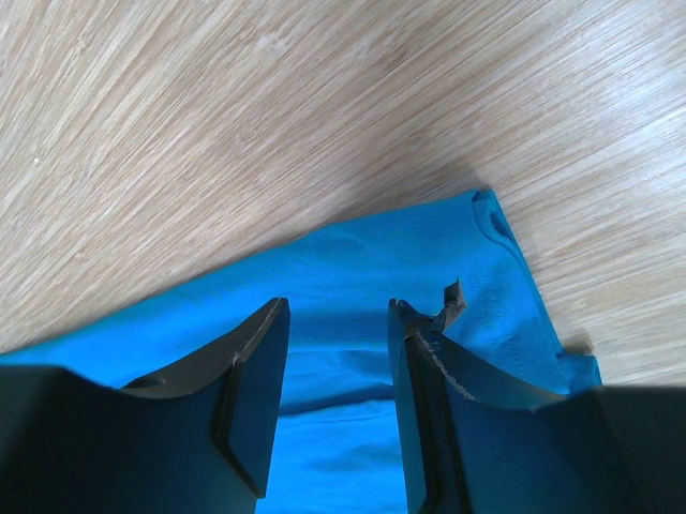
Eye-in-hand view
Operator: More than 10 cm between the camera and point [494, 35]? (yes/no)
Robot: yes
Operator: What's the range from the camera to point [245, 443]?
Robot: 8.9 cm
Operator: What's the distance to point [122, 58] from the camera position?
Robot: 17.6 cm
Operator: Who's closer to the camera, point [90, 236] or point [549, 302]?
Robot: point [549, 302]
